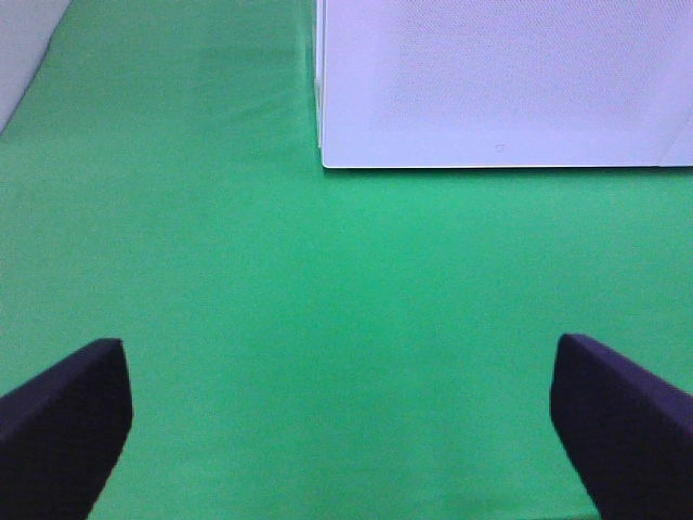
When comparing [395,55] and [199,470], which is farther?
[395,55]

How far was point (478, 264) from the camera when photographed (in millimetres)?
463

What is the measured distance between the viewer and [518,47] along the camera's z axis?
1.414ft

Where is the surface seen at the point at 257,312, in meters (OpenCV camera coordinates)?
(-0.070, 0.061, 0.430)

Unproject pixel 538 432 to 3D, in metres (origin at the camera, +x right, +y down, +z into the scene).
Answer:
(0.133, 0.134, 0.368)

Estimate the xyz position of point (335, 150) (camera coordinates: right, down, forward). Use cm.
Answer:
(-0.9, -8.1, 49.9)

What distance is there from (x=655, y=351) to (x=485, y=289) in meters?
0.131

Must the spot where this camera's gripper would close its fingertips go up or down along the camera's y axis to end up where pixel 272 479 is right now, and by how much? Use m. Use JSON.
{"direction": "down", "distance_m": 0.125}

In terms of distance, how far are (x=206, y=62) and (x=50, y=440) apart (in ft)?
2.116

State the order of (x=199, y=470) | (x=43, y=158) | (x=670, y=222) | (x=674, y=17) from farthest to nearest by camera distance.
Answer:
(x=43, y=158), (x=670, y=222), (x=674, y=17), (x=199, y=470)

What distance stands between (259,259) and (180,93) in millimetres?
273

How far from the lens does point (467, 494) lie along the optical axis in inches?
13.46

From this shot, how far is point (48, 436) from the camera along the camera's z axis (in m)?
0.089

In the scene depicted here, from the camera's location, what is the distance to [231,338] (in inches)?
16.31

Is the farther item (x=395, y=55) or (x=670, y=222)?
(x=670, y=222)

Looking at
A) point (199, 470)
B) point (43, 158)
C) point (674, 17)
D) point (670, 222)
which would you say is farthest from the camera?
point (43, 158)

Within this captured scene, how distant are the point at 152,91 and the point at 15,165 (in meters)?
0.167

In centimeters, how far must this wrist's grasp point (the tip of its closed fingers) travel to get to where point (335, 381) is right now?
28.0

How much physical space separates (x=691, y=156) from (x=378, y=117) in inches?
12.34

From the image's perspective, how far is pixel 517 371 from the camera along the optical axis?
1.306ft

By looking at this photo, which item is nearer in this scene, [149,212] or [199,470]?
[199,470]

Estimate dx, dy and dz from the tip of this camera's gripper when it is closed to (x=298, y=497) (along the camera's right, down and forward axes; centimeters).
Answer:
(-2.9, 13.3, 21.9)

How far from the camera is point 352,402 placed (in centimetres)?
38.1

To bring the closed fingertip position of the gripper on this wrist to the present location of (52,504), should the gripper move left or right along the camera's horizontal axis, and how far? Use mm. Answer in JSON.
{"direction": "left", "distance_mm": 49}

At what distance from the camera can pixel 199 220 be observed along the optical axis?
495 mm

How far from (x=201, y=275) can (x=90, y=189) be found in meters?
0.163

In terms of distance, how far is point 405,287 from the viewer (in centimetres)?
44.7
